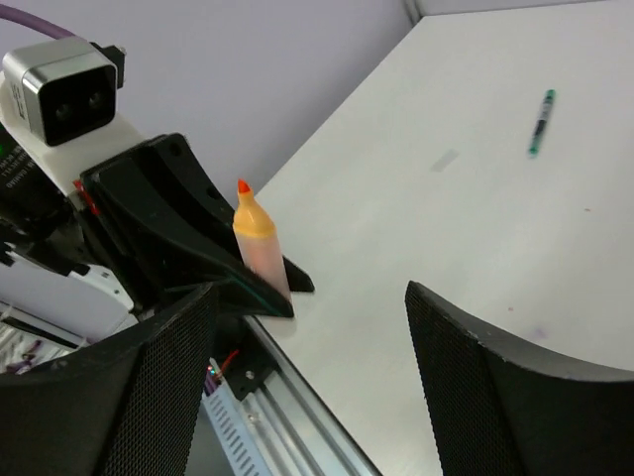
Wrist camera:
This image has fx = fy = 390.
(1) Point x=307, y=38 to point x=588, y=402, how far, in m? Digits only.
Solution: 0.861
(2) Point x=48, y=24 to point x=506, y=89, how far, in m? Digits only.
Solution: 0.583
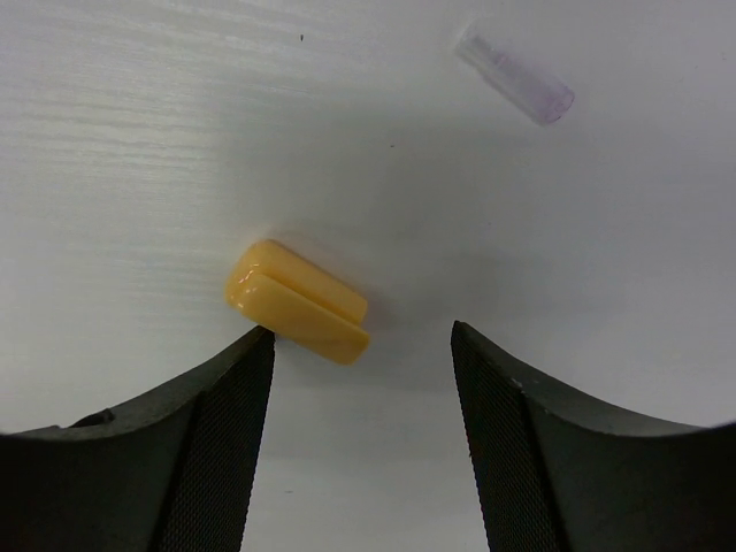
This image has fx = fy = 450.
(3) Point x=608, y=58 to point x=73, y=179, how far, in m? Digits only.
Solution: 0.151
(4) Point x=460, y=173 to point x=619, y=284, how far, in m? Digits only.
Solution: 0.073
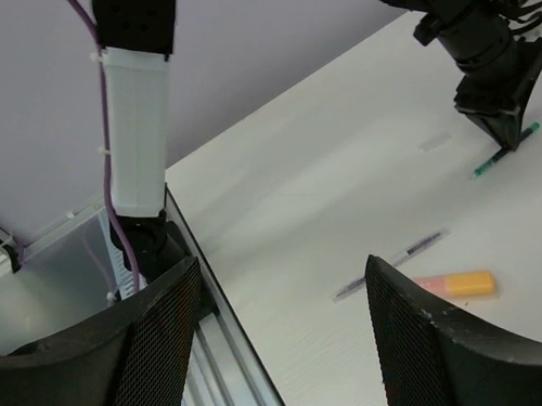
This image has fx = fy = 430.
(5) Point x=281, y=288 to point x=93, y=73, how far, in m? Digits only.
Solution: 0.483
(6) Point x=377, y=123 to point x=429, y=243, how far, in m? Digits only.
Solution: 0.243
